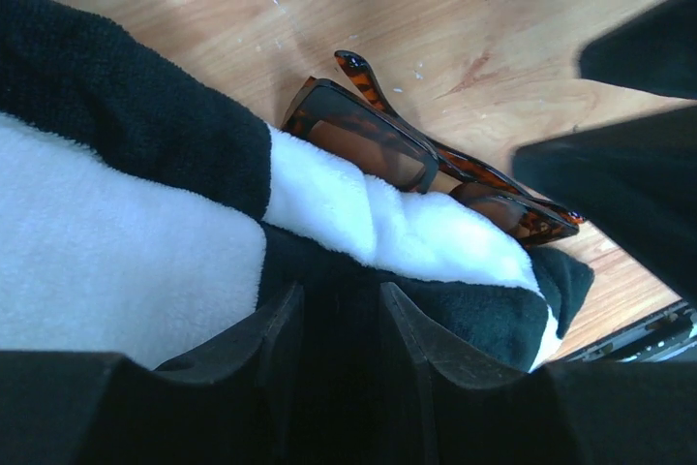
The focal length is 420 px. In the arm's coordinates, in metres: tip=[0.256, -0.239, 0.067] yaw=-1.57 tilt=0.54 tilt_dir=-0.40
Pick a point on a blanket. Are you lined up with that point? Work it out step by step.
Blanket: at (71, 232)
Spot straight below the gripper: (341, 288)
Offset right in the picture ≈ -0.070 m
Offset up in the picture ≈ 0.037 m
Picture right, in the arm's axes = (cos(yaw), sin(yaw)) = (cos(-1.57), sin(-1.57)) = (0.001, -1.000)
Picture up, in the arm's axes = (-sin(yaw), cos(yaw)) = (1.000, 0.001)
Move = offset right × picture right + offset up × picture up = -0.070 × (0.001, -1.000) + 0.037 × (1.000, 0.001) = (0.037, 0.070) m
Goal = tip + move = (0.256, -0.239) + (0.037, 0.070) = (0.293, -0.169) m
Length of the move = √(0.037² + 0.070²) = 0.079 m
Lined up (within 0.02 m)? 0.079 ≥ 0.02, so no
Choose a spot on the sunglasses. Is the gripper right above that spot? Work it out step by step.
Sunglasses: at (380, 145)
Spot straight below the gripper: (341, 288)
Offset right in the picture ≈ 0.022 m
Offset up in the picture ≈ 0.044 m
Picture right, in the arm's axes = (cos(yaw), sin(yaw)) = (cos(-1.57), sin(-1.57)) = (0.001, -1.000)
Picture up, in the arm's axes = (-sin(yaw), cos(yaw)) = (1.000, 0.001)
Move = offset right × picture right + offset up × picture up = 0.022 × (0.001, -1.000) + 0.044 × (1.000, 0.001) = (0.044, -0.022) m
Goal = tip + move = (0.256, -0.239) + (0.044, -0.022) = (0.300, -0.261) m
Length of the move = √(0.044² + (-0.022)²) = 0.049 m
Lined up (within 0.02 m)? 0.049 ≥ 0.02, so no
